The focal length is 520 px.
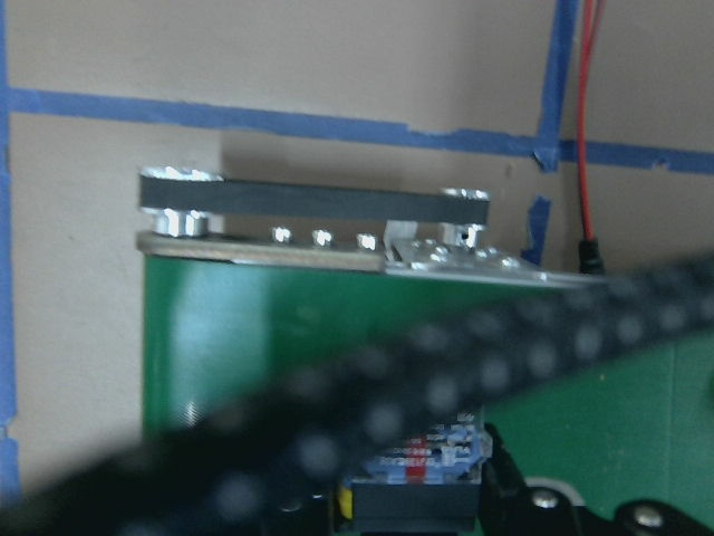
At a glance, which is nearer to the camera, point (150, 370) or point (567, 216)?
point (150, 370)

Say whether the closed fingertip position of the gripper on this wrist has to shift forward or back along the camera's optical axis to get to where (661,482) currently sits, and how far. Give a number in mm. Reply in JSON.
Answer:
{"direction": "forward", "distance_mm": 24}

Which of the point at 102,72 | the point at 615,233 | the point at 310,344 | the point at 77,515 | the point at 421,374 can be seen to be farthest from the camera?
the point at 615,233

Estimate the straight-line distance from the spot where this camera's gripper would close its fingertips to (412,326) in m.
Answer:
0.040

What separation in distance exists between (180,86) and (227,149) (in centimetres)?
3.2

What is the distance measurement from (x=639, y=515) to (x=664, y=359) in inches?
3.54

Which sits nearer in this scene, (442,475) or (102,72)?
(442,475)

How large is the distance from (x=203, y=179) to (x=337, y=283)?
2.12 inches

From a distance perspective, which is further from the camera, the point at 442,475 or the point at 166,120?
the point at 166,120

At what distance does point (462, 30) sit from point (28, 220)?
207 millimetres

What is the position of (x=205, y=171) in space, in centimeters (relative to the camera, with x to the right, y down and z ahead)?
(-6.8, -4.3, 22.7)

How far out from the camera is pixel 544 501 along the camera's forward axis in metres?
0.111

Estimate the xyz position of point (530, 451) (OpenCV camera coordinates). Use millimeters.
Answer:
(59, 62, 178)

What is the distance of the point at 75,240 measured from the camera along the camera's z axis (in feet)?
0.760

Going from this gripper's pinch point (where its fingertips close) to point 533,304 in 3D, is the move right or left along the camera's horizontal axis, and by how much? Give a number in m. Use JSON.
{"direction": "right", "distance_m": 0.042}

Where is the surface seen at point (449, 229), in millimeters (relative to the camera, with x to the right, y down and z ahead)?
(33, -15, 194)

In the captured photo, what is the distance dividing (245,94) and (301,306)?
0.349 feet

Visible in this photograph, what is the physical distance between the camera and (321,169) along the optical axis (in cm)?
22.8

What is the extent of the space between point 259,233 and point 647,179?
0.177 metres

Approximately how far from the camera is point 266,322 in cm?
16.8

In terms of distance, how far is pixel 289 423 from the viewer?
0.450 ft

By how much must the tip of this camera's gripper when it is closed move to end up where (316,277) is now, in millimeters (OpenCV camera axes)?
(-26, -55, 6)

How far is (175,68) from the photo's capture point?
8.60 inches

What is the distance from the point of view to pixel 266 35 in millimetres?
217

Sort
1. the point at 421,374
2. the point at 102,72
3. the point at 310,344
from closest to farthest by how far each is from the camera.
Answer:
the point at 421,374
the point at 310,344
the point at 102,72

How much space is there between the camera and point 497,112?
8.89 inches

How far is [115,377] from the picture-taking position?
0.245 meters
